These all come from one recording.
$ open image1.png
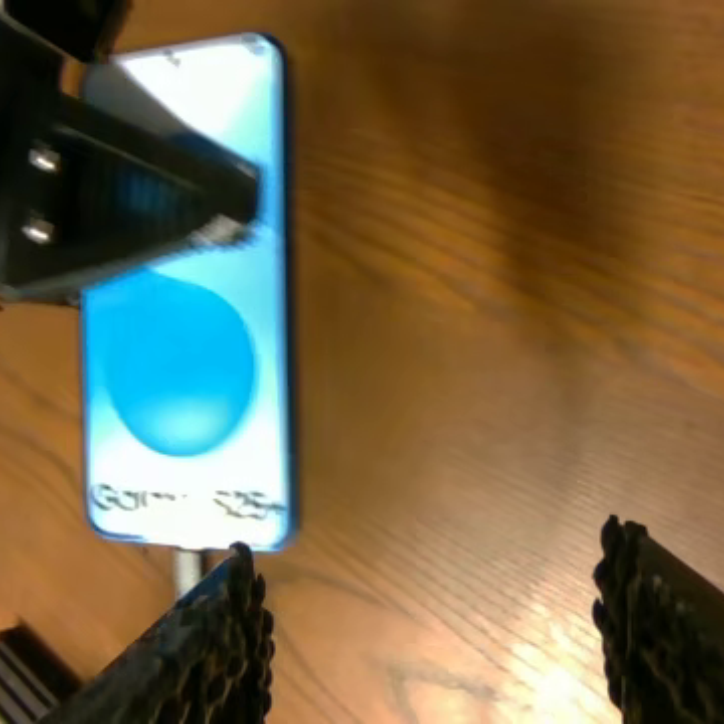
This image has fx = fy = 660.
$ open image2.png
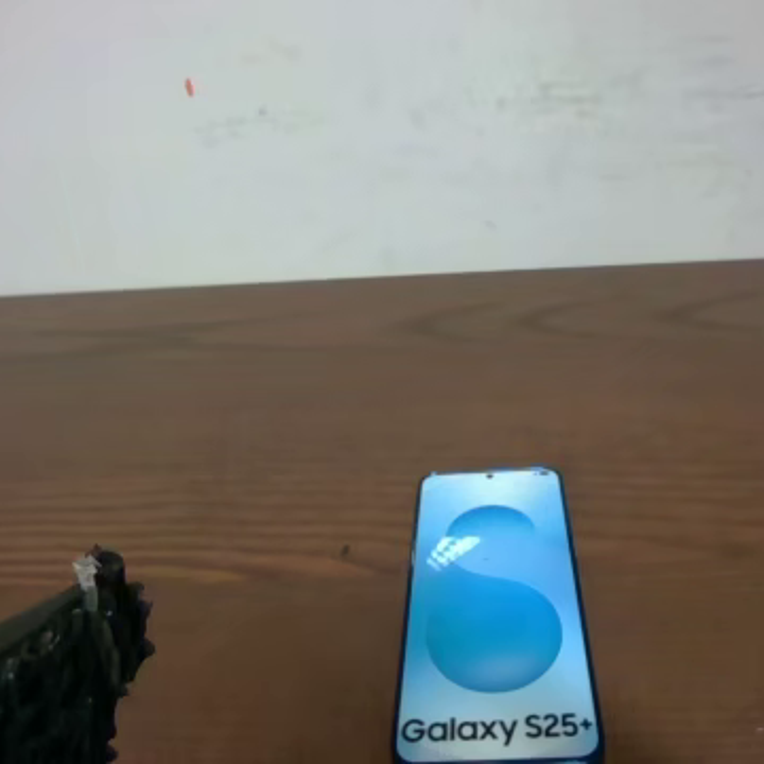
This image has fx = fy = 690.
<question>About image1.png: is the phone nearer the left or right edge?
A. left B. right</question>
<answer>A</answer>
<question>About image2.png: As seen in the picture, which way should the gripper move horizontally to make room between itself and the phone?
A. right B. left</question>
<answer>B</answer>
